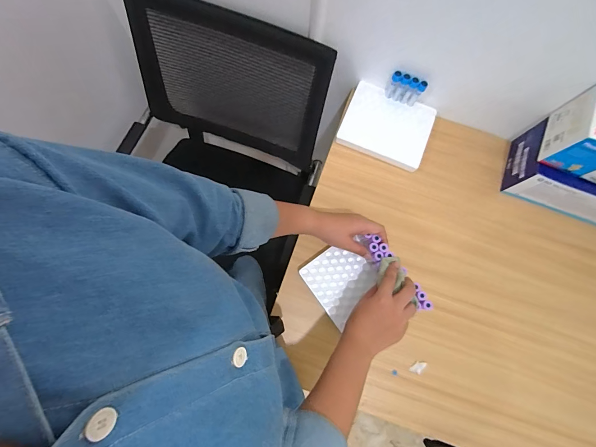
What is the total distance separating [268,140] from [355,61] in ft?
1.294

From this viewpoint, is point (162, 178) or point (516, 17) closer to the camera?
point (162, 178)

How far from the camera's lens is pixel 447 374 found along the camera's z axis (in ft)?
1.716

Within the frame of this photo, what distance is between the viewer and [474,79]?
552mm

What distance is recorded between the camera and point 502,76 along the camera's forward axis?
53.3 centimetres

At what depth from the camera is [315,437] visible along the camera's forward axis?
1.077ft

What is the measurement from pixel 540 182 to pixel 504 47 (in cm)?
23.9

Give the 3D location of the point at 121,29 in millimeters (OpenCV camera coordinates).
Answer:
(-411, -453, 700)

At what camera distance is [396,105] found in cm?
62.0

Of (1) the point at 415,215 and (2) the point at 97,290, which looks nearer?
(2) the point at 97,290

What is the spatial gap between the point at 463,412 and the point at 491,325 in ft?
0.515

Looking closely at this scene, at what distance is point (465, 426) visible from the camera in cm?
50.7

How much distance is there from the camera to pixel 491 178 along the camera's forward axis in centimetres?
61.0

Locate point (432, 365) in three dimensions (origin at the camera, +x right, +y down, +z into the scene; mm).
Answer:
(236, 249, 527)

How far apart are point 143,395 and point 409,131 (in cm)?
60.5

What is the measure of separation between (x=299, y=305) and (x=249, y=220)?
0.218 metres

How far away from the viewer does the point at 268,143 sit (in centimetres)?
92.3

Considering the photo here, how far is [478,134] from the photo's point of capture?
62.9 centimetres

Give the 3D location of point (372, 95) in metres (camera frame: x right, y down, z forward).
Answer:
(0.155, -0.266, 0.623)

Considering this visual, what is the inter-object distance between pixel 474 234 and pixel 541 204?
5.91 inches

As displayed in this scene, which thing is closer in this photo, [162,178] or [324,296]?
[162,178]

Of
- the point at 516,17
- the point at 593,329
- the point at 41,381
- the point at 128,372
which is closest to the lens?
the point at 41,381

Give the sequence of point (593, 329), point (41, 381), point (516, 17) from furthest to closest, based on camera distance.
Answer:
point (593, 329) > point (516, 17) > point (41, 381)
